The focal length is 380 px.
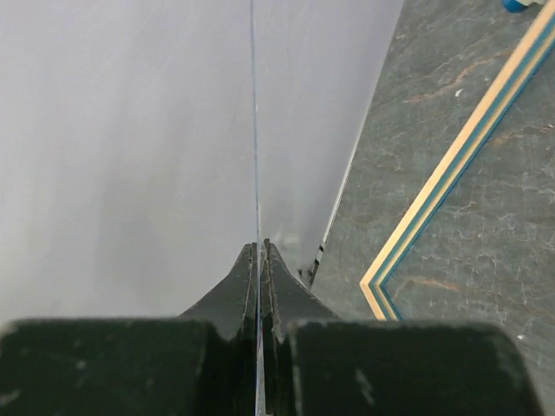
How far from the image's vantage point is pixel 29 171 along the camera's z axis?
0.577 meters

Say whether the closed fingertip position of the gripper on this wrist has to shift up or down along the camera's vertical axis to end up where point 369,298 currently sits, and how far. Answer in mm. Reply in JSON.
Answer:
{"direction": "down", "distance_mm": 108}

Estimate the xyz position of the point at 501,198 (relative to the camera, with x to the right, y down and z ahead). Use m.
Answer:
(0.230, -0.010, 0.391)

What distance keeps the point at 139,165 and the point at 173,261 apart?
190 mm

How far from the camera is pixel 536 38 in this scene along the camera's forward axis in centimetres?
37.4

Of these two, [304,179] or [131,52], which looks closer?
[131,52]

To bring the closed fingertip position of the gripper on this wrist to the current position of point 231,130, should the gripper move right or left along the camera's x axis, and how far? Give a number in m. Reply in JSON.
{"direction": "left", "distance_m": 0.075}

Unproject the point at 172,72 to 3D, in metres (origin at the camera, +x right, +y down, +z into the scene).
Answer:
(-0.170, -0.219, 0.598)

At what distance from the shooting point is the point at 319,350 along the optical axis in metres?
0.033

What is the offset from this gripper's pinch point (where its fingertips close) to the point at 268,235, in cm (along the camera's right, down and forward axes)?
(-1.2, 3.7, 59.4)

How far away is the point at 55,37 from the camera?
0.534 m

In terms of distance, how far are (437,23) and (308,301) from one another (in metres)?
0.562

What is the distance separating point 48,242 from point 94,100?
251 millimetres

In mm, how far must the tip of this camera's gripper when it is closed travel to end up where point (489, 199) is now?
346

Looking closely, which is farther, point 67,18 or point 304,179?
point 304,179

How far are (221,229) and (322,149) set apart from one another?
0.800ft

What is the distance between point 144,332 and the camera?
0.033m

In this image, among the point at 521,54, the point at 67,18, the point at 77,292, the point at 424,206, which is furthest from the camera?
the point at 77,292

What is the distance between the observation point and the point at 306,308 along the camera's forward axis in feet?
0.269

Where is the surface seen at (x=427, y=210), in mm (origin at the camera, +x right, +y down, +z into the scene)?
(186, 3, 473)

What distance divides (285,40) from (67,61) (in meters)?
0.347

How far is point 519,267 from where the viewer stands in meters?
0.361

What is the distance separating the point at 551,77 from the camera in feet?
1.207

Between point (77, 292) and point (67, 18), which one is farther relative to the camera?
point (77, 292)

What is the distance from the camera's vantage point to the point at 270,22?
0.621m

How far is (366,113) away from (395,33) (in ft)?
0.437

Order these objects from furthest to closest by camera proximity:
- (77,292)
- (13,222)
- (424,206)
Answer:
(77,292) → (13,222) → (424,206)
